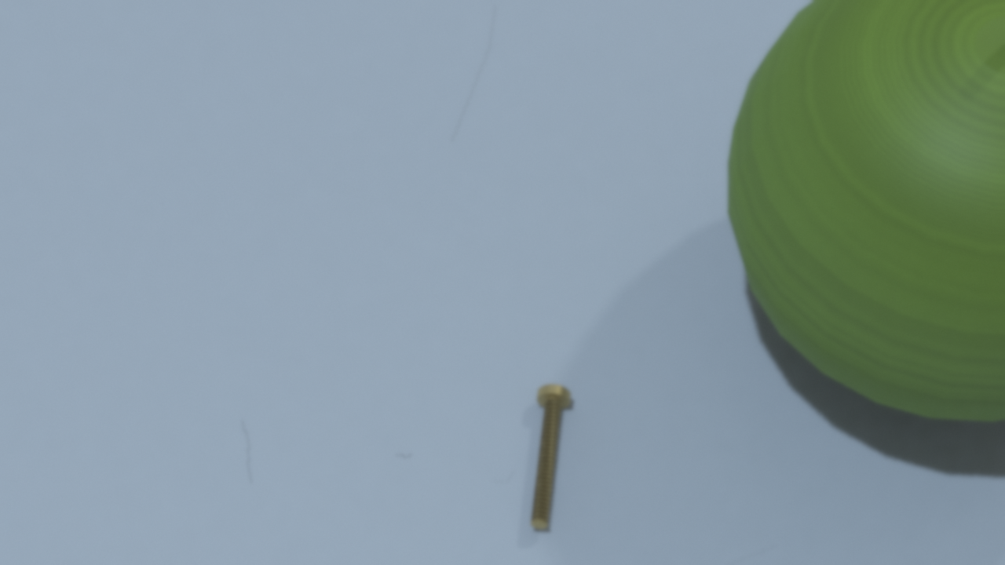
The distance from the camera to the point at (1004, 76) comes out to 30.4 cm.
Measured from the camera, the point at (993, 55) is 30.6 cm away.
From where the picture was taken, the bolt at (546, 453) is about 34.6 cm away.
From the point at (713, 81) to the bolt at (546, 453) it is 8.6 cm.
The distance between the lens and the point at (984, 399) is 31.9 cm.
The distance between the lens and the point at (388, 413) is 35.5 cm.
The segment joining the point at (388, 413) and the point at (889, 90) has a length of 10.3 cm.
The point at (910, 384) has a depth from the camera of 31.9 cm.
